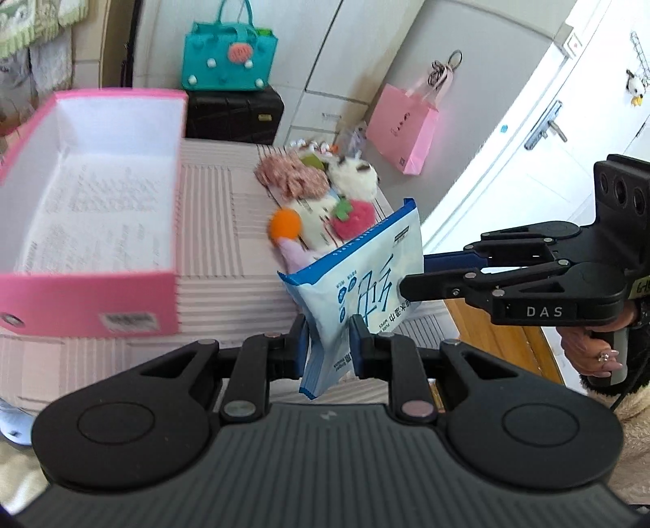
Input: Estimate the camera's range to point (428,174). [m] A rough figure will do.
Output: 1.02 metres.
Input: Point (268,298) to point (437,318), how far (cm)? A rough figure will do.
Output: 24 centimetres.
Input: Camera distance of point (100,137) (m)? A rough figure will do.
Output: 0.32 metres.
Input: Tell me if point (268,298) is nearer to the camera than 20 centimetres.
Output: No.
